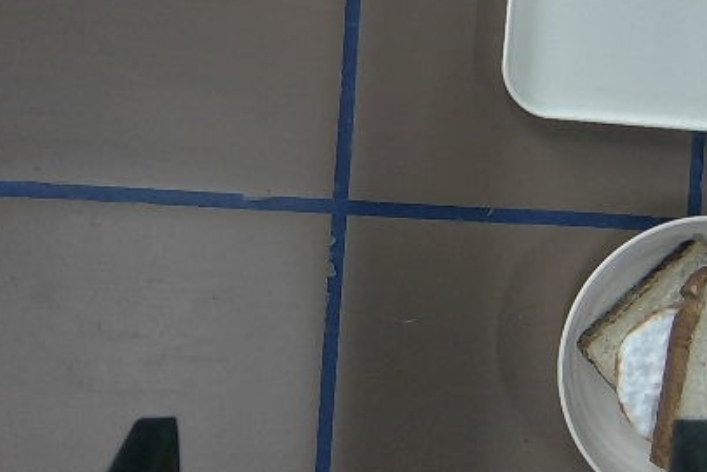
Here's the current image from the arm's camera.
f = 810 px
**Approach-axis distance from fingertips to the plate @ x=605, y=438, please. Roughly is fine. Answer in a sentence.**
The plate @ x=605, y=438 lies ahead of the gripper tips, along the gripper axis, by 14in.

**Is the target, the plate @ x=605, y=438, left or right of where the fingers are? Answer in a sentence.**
To center on the plate @ x=605, y=438, the arm must translate right.

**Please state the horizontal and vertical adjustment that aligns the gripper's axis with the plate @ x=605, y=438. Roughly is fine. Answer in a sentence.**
In the gripper's frame, pointing the fingers straight at the plate @ x=605, y=438 calls for a shift of 6in right and 7in down.

